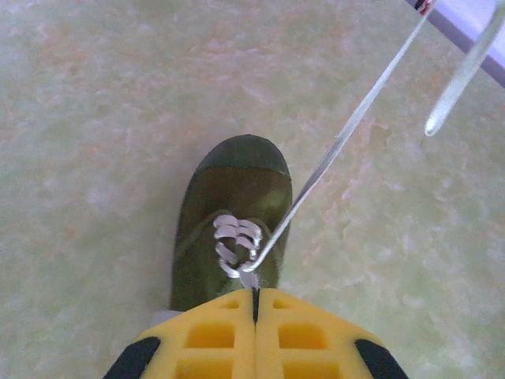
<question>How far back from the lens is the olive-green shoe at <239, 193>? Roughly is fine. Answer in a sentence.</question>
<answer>Relative to the camera, the olive-green shoe at <239, 193> sits at a depth of 26 cm.</answer>
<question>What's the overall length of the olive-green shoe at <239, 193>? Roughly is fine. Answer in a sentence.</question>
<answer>The span of the olive-green shoe at <239, 193> along its longest direction is 17 cm.</answer>
